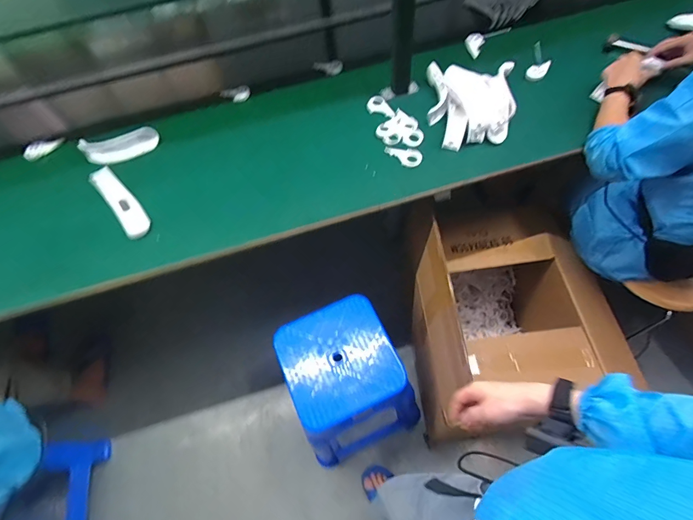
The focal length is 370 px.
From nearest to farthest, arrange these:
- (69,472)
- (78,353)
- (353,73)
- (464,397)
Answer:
(464,397) < (353,73) < (69,472) < (78,353)

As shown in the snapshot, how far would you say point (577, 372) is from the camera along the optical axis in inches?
36.79

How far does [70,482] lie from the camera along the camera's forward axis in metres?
1.197

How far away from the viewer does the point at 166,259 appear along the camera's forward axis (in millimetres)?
851

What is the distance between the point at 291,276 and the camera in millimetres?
1604

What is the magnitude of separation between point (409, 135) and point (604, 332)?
34.47 inches

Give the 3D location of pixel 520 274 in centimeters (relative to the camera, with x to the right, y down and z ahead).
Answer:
(65.7, 5.5, 140.7)

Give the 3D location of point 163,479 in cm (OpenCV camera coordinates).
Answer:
(-65.6, 78.8, 133.8)

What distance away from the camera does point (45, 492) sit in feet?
3.735

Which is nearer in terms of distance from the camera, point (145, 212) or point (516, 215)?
point (145, 212)

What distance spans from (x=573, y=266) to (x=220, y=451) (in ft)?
4.447

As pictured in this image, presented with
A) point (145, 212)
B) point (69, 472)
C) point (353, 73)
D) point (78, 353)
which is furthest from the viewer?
point (78, 353)

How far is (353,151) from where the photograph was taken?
959 mm

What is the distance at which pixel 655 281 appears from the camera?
104.8cm

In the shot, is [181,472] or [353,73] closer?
[353,73]

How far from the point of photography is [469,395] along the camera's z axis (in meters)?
0.555

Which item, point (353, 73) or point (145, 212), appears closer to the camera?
point (145, 212)

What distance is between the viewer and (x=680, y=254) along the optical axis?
0.948 m

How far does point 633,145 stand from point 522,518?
808 millimetres

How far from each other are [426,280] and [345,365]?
322mm

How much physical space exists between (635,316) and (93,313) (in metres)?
1.876

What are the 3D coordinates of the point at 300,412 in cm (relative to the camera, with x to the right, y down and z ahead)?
(-11.8, 38.7, 94.9)

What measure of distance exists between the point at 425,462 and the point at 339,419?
54.2cm
